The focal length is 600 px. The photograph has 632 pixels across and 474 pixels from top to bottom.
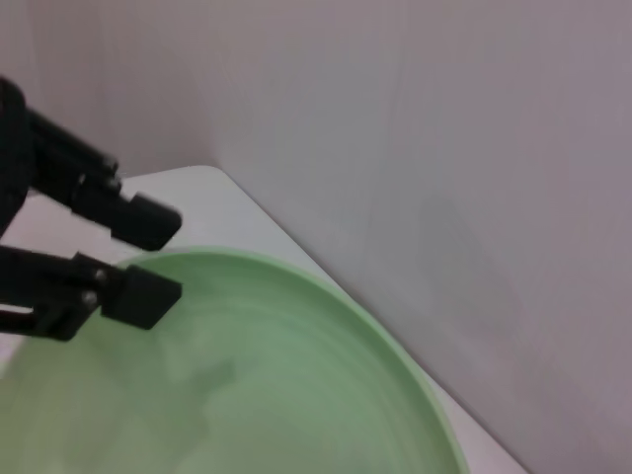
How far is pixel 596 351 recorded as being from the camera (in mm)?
364

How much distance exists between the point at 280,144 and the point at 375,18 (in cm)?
18.0

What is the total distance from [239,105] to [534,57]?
1.147 ft

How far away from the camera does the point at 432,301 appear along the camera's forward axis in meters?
0.470

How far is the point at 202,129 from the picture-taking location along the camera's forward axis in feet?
2.312

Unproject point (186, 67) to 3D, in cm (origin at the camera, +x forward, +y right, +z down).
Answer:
(69.3, -15.7, -19.7)

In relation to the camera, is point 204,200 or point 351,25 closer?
point 351,25

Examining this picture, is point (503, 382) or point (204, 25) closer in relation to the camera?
point (503, 382)

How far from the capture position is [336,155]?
51.8 centimetres

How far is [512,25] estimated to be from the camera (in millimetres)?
352

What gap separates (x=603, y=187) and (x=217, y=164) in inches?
18.45

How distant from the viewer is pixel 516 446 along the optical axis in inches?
17.27

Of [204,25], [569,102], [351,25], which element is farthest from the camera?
[204,25]

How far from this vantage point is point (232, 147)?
664 mm

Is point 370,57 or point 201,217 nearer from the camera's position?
point 370,57

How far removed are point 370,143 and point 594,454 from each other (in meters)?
0.269

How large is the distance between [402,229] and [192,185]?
11.74 inches

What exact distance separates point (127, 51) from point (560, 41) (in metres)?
0.639

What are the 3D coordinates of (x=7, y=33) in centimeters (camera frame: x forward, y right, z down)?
(93.1, -48.7, -31.8)

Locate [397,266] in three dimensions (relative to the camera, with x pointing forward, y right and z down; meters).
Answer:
(0.492, 0.062, 0.023)

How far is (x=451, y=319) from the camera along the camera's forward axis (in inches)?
17.99

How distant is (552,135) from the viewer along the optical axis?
34.8 cm

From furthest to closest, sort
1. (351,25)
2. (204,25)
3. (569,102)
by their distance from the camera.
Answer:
(204,25) > (351,25) > (569,102)
